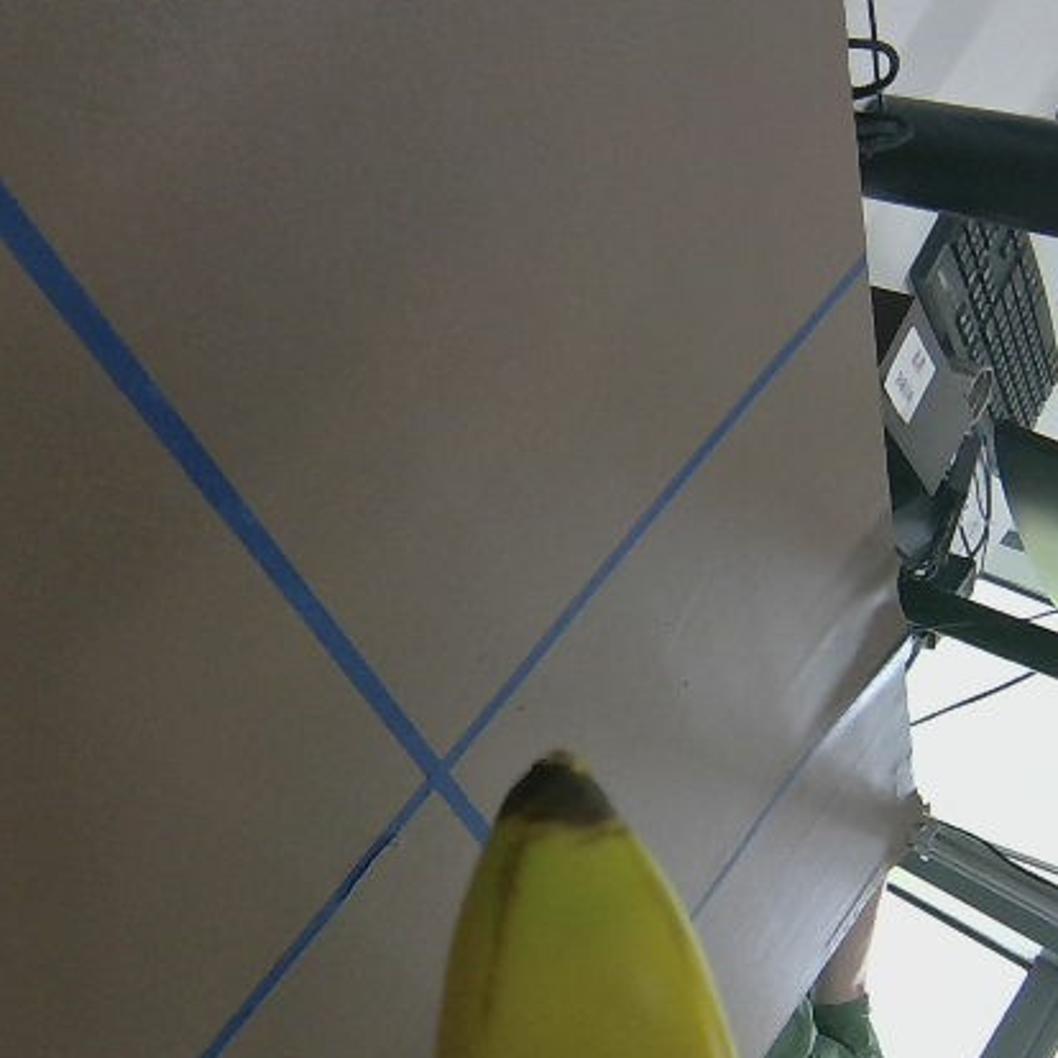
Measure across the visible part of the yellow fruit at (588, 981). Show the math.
True size ≈ 3.2 cm
Endpoints: (448, 981), (711, 981)
Size in the image = 711 − 448 = 263 px
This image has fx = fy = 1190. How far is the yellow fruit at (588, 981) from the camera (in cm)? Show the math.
Distance = focal length × true size ÷ size in the image = 1190 × 3.2 ÷ 263 = 14.5 cm
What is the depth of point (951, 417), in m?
1.01
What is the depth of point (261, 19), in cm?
35.7
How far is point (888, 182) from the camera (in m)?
0.84
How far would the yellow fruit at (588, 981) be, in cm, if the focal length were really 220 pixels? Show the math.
Distance = focal length × true size ÷ size in the image = 220 × 3.2 ÷ 263 = 2.7 cm
